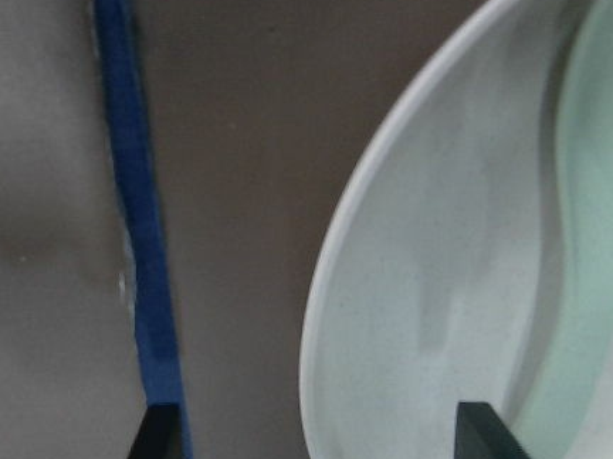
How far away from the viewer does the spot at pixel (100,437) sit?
Close to 17.4 cm.
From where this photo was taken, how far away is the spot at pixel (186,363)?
Estimated at 17.2 cm.
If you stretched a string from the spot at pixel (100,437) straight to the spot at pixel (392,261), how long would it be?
Close to 9.1 cm.
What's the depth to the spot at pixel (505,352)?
Around 18.7 cm.
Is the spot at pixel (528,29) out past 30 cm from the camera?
No
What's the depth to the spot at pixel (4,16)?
13.0 cm.
